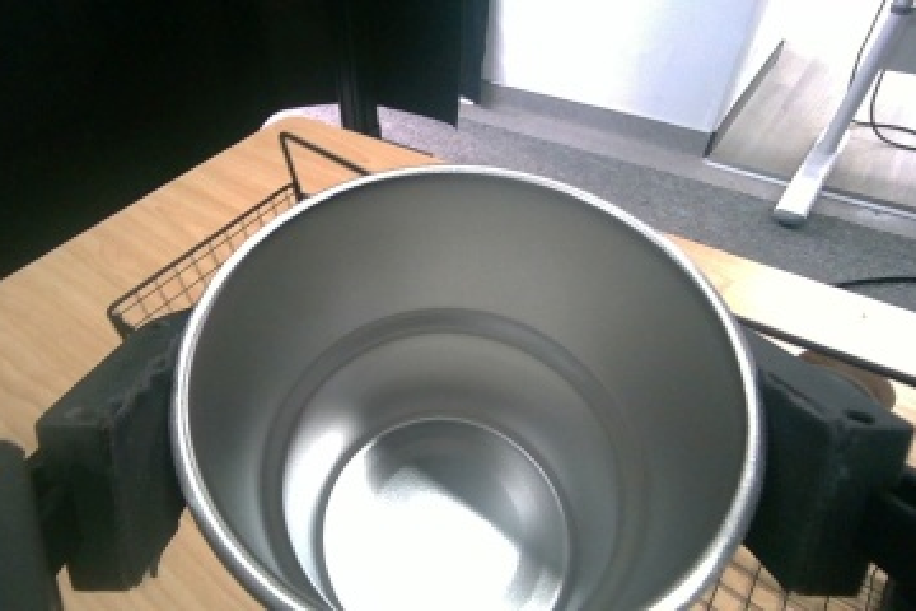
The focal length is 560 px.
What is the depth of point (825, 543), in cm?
6.5
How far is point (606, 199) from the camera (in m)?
1.562
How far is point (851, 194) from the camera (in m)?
1.460
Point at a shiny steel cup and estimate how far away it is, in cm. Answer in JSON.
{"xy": [466, 411], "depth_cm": 11.9}
